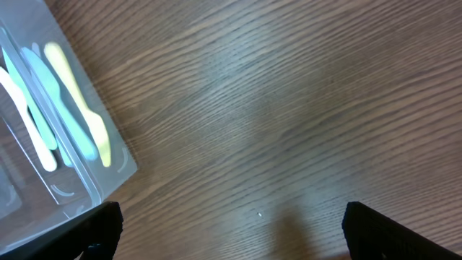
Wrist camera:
### How far does the yellow knife at <55, 55> sit from the gripper fingertips? Measure in millimetres.
330

### How far should you strafe to line up with the white plastic utensil at <47, 159>? Measure in millimetres.
left 268

### what's the forward distance to the white plastic utensil at <47, 159> from the fingertips along the approach axis
Measure in millimetres.
218

